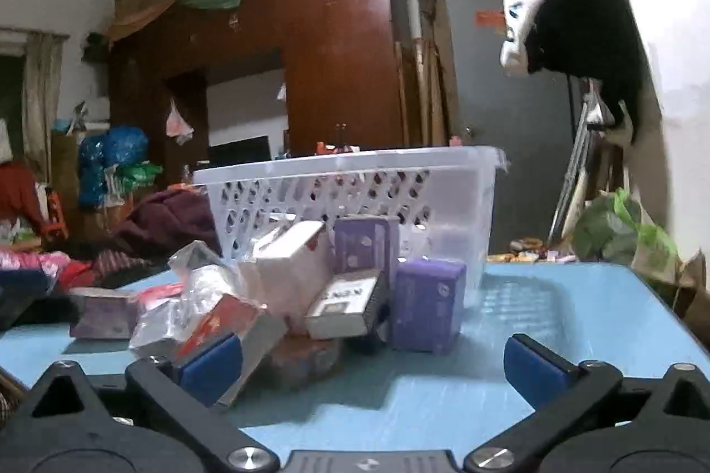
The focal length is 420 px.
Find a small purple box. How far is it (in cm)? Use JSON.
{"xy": [430, 287], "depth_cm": 25.0}
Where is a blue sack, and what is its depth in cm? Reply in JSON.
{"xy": [124, 142], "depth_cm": 282.4}
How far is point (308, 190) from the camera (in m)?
0.315
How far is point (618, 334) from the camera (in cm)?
25.8
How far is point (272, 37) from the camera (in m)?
2.595
